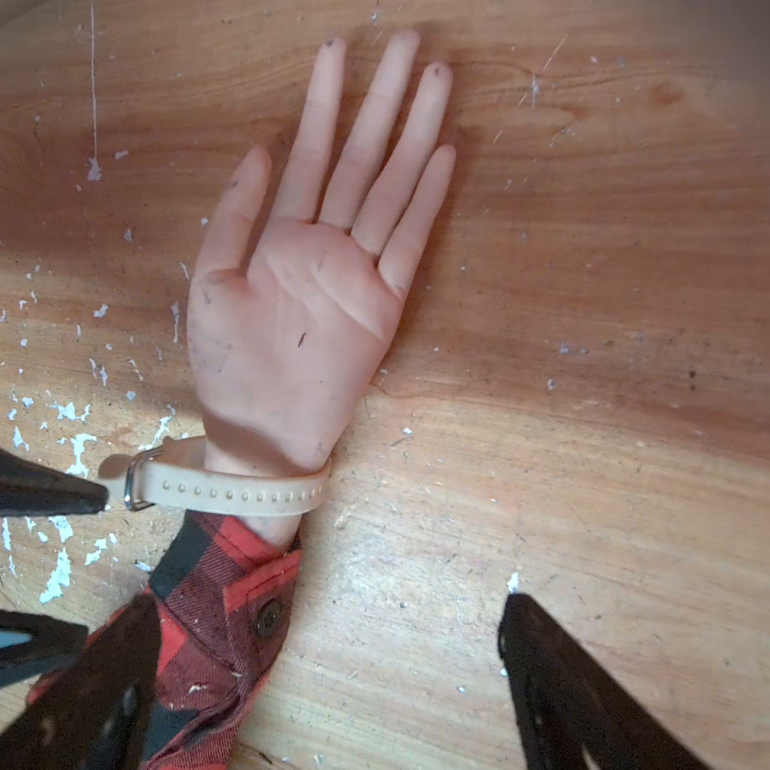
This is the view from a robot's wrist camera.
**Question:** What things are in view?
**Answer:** hand, watch strap, plaid sleeve, wooden surface, black gripper parts

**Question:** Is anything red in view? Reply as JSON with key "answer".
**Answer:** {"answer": "yes"}

**Question:** How much farther forward along the gripper's pointing direction is the watch at pixel [237, 493] than the fingertips (cm)? Number only.
**Answer:** 7

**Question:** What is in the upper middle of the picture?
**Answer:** It is an open hand with the palm facing up.

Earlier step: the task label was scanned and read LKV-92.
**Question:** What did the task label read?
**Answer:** LKV-92

